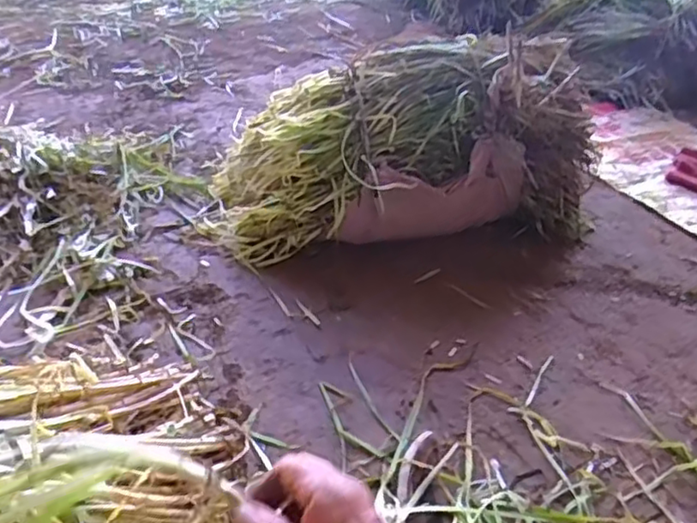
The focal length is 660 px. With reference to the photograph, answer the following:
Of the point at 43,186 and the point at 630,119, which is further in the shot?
the point at 630,119

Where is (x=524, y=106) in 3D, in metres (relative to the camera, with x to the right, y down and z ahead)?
(0.359, -0.316, 1.342)

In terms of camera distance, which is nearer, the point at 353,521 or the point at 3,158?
the point at 353,521

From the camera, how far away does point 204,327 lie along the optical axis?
1.129 metres

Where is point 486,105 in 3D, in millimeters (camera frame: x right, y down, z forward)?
(278, -313, 1324)

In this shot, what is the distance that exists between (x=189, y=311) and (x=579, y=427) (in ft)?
2.225

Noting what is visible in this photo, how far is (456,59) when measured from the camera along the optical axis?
1.349 m

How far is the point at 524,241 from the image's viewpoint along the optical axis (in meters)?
1.389

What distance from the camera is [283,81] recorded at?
2.207m

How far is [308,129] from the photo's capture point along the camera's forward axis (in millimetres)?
1277

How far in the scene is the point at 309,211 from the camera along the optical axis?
1.271m

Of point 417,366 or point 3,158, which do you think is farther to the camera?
point 3,158

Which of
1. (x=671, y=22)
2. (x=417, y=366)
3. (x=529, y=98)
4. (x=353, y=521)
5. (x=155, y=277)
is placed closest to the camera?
(x=353, y=521)

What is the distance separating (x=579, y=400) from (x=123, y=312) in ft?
2.531

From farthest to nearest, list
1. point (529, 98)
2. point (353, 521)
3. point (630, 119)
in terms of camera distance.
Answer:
1. point (630, 119)
2. point (529, 98)
3. point (353, 521)

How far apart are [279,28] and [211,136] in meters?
1.042

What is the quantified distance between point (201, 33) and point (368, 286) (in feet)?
5.484

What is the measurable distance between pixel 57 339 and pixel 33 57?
58.31 inches

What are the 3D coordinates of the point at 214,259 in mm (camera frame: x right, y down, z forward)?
(-261, -4, 1286)

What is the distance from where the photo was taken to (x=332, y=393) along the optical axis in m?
1.018

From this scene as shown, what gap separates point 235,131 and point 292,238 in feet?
2.015

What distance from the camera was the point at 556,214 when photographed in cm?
143.7

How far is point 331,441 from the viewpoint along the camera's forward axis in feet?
3.086
